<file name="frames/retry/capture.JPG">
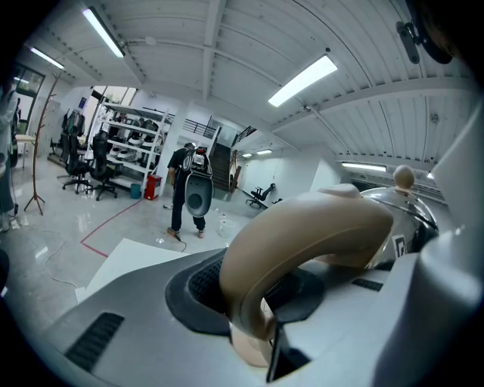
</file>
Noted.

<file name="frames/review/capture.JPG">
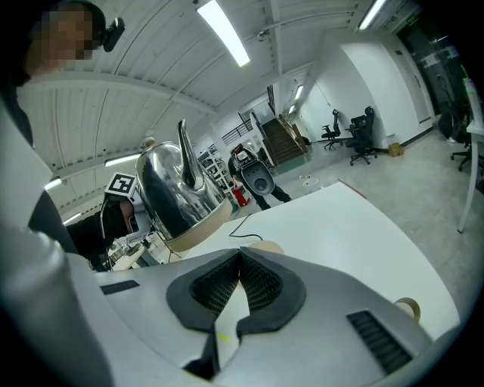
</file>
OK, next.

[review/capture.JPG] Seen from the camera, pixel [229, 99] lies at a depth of 2.69 meters.
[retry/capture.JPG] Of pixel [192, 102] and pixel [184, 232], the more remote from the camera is pixel [192, 102].
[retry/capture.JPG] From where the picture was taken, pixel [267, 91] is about 1.78 meters away.
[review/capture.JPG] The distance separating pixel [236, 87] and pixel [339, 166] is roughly 3.19 meters.
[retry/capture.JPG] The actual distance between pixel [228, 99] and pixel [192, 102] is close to 0.92 meters.
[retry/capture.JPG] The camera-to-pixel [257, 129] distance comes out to 3.12 meters.
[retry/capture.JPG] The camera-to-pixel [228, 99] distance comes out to 2.47 meters.
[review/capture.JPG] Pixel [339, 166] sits 2.11 meters from the camera.
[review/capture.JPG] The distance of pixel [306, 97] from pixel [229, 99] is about 3.46 meters.
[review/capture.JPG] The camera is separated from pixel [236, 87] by 2.35 meters.
